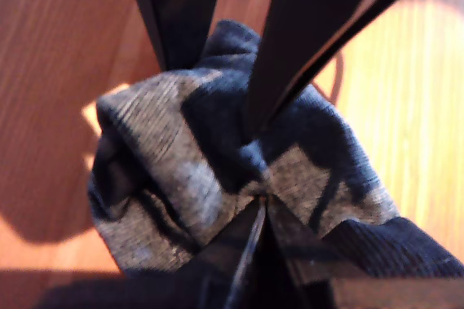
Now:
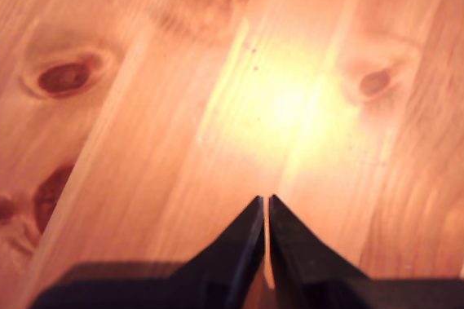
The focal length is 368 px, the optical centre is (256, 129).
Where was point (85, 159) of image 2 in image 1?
out of view
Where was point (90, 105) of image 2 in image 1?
out of view
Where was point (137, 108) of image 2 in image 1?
out of view
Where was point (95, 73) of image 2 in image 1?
out of view
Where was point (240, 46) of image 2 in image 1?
out of view
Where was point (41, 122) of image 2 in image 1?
out of view
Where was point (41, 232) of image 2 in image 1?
out of view
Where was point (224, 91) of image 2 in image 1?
out of view
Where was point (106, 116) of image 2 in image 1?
out of view
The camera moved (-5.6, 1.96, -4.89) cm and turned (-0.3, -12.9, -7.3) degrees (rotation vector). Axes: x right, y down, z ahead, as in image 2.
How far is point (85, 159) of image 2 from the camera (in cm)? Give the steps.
Same point in image 1: out of view, so can't triangulate
Estimated depth ≈ 17.4 cm
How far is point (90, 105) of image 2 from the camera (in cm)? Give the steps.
Same point in image 1: out of view, so can't triangulate
Estimated depth ≈ 17.9 cm
